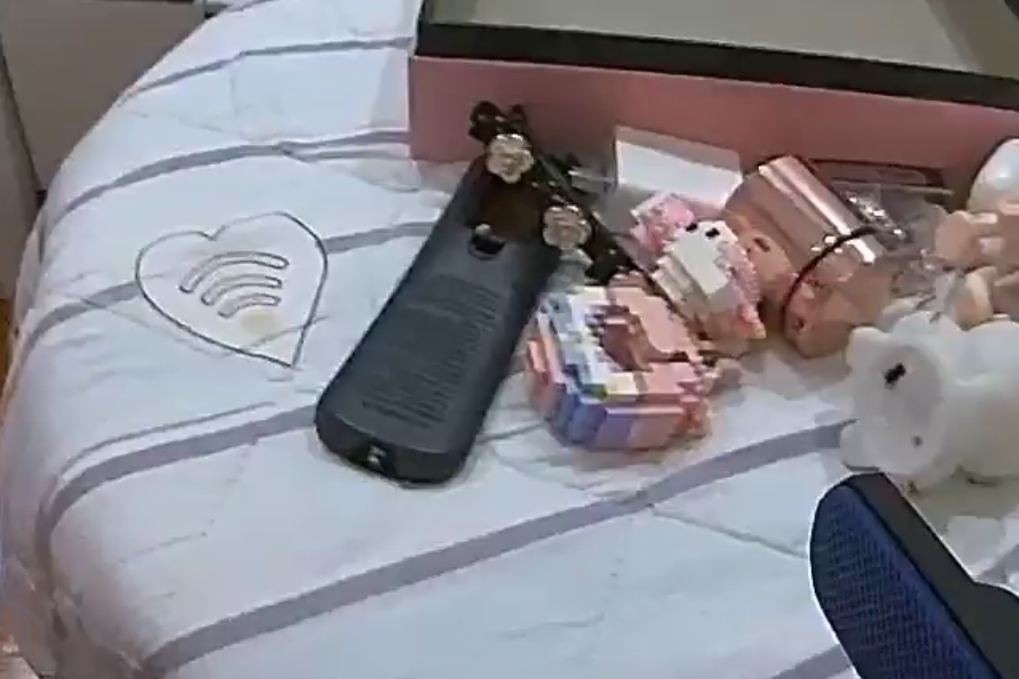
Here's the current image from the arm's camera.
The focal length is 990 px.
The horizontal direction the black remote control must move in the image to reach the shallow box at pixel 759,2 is right.
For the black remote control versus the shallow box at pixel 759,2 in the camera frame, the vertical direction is down.
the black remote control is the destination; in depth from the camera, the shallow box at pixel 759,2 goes closer
